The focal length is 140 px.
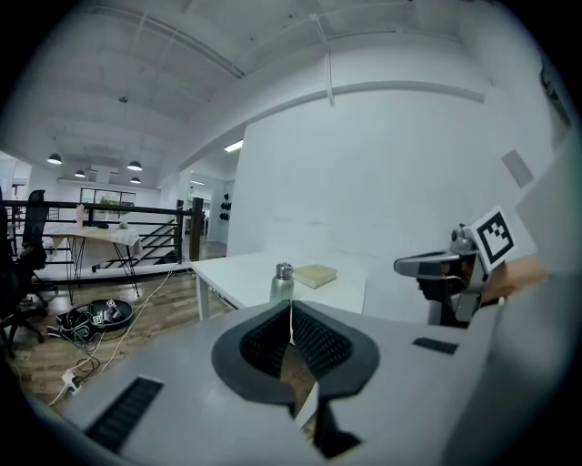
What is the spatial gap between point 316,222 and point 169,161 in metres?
5.566

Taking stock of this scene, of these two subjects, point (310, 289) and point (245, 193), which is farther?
point (245, 193)

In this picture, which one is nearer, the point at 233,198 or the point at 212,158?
the point at 233,198

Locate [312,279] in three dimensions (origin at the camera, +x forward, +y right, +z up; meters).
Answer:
(0.590, 0.099, -0.211)

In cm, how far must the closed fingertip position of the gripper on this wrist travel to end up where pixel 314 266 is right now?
70.4

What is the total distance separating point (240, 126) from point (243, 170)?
688 mm

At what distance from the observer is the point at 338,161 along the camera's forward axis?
847 mm

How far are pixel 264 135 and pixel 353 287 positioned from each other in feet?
4.983

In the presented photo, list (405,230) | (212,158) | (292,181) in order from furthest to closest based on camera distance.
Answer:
1. (212,158)
2. (292,181)
3. (405,230)

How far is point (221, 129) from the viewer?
1.619m

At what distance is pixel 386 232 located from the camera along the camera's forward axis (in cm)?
70.3

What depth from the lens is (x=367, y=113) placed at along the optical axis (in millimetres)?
718

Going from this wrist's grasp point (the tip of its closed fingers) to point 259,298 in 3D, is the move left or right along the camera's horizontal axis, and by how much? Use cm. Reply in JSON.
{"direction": "left", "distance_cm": 11.7}

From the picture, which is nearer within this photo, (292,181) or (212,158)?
(292,181)

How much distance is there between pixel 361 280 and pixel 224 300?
155.7cm

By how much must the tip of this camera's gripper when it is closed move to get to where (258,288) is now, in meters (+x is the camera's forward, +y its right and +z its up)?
(0.416, -0.135, -0.175)

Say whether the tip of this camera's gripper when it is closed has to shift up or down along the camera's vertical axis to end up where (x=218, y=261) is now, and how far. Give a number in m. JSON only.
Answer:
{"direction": "down", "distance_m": 0.120}

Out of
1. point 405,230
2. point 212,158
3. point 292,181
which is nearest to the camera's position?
point 405,230

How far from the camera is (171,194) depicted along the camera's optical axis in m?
3.787

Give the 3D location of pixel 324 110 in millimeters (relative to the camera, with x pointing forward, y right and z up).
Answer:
(889, 278, 999)

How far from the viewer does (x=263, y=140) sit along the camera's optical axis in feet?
4.013

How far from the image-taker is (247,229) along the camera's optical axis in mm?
1291

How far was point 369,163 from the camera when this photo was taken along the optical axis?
29.24 inches

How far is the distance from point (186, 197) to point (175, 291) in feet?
11.886

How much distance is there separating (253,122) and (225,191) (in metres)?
3.995

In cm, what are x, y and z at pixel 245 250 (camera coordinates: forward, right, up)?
(129.9, -43.0, -17.7)

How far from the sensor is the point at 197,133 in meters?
2.187
